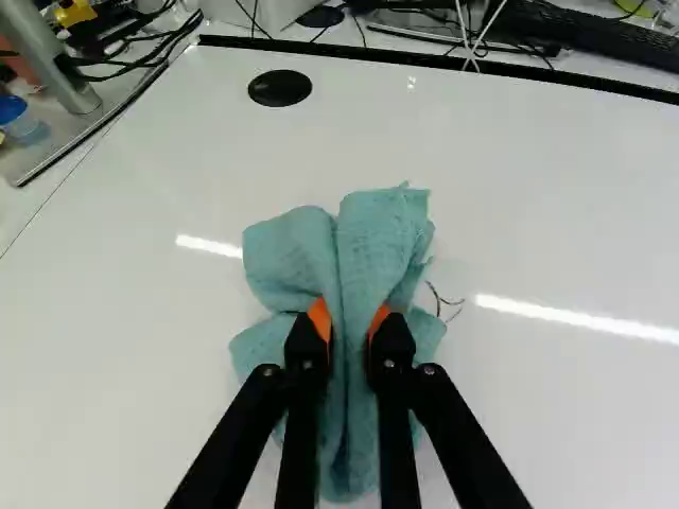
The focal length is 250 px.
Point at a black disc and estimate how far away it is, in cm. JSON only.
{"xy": [283, 87], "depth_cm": 34.3}
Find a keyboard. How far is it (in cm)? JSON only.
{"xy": [524, 20], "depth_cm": 37.6}
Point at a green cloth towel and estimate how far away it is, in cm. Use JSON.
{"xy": [357, 259], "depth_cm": 15.5}
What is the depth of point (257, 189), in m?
0.26
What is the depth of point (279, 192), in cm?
25.8
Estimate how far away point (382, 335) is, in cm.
12.6
